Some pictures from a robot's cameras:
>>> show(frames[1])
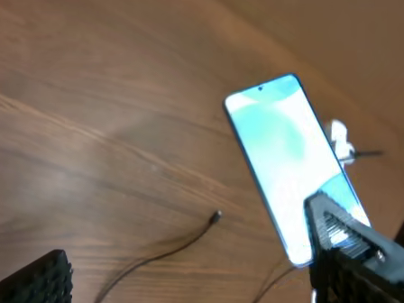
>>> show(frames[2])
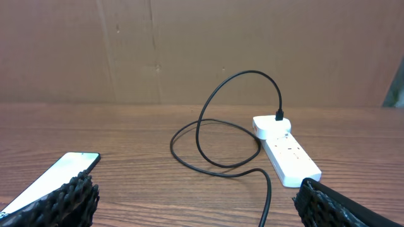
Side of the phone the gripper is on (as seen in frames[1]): left
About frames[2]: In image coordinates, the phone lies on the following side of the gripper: left.
